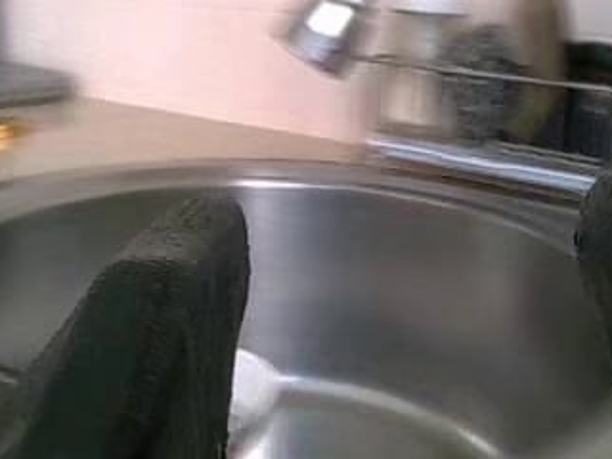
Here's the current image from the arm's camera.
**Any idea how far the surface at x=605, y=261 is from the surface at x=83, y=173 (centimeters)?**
51.3 centimeters or so.

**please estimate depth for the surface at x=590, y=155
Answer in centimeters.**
The surface at x=590, y=155 sits about 49.6 centimeters away.

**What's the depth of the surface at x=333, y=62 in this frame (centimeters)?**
Close to 39.0 centimeters.

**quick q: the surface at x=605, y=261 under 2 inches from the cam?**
No

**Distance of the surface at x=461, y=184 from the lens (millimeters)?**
Looks like 552 millimeters.

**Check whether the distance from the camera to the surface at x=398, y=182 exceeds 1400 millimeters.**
No

